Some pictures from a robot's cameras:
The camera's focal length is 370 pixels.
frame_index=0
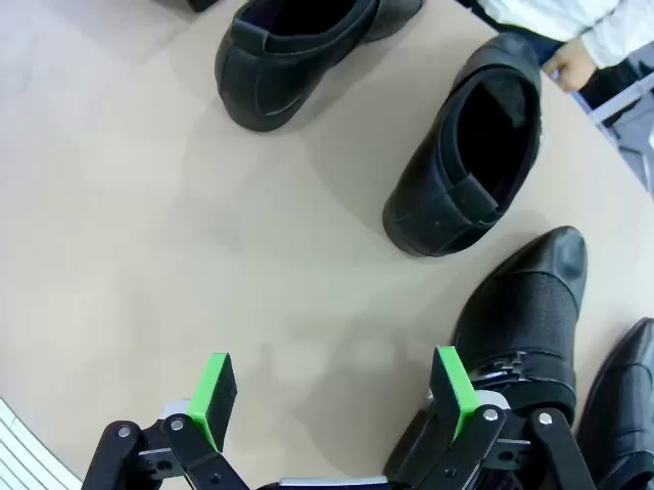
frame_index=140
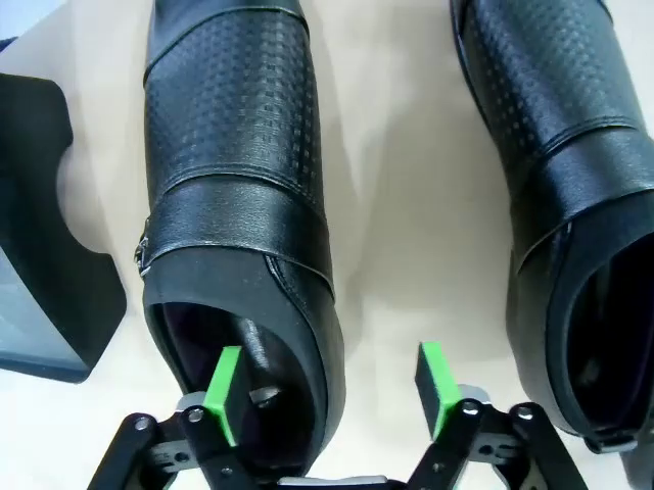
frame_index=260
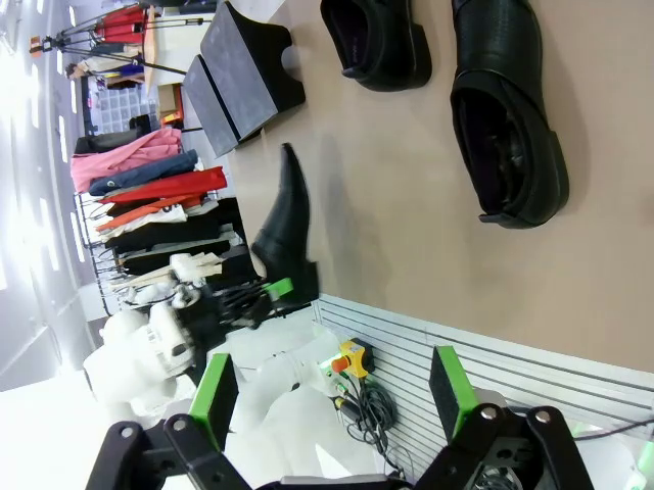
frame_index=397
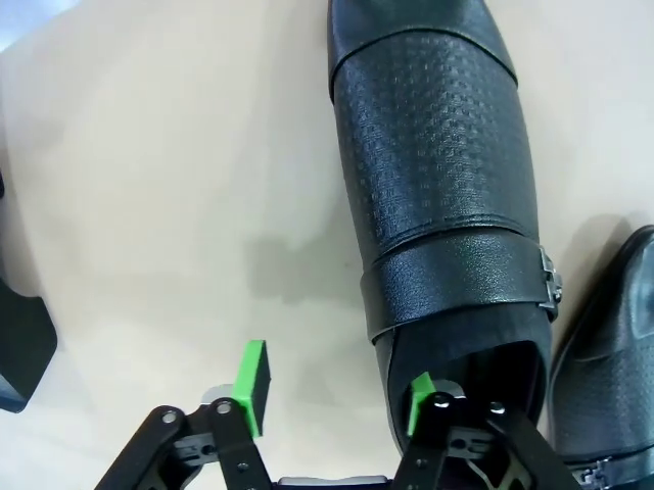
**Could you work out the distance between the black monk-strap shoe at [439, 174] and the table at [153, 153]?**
It comes to 0.146 m.

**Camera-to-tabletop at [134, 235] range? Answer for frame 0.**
I'd estimate 0.250 m.

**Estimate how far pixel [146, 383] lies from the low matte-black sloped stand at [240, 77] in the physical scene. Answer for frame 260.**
Around 0.558 m.

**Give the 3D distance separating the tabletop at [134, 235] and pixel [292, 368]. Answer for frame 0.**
Roughly 0.152 m in a straight line.

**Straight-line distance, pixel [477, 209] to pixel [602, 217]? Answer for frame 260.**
Best guess: 0.148 m.

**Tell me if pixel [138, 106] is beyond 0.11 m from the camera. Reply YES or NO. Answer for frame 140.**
YES.

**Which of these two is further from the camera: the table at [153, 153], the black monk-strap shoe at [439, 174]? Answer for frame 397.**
The table.

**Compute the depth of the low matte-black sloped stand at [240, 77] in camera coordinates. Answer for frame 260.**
Close to 0.642 m.

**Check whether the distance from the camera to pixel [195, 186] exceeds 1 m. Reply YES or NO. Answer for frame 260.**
YES.

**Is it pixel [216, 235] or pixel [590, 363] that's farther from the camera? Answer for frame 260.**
Pixel [216, 235] is deeper.

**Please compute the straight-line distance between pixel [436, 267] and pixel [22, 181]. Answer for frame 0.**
Best guess: 0.359 m.

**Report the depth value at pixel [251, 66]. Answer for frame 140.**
0.134 m or so.

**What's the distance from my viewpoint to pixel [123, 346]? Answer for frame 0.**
That's 0.236 m.

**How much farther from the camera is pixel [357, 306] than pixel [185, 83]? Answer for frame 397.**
0.040 m.

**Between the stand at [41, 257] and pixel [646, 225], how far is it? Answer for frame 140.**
0.262 m or so.

